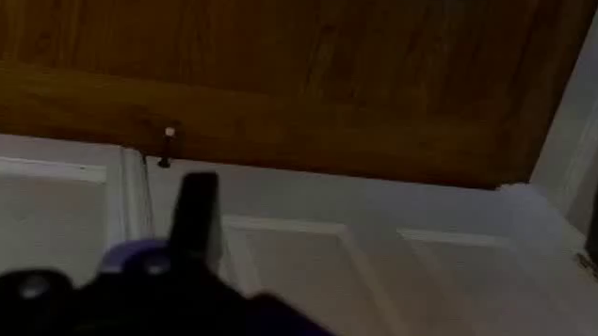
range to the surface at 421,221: 140 centimeters
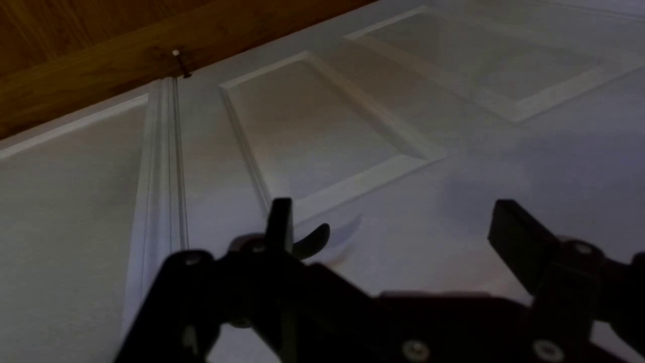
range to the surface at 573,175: 41 centimeters
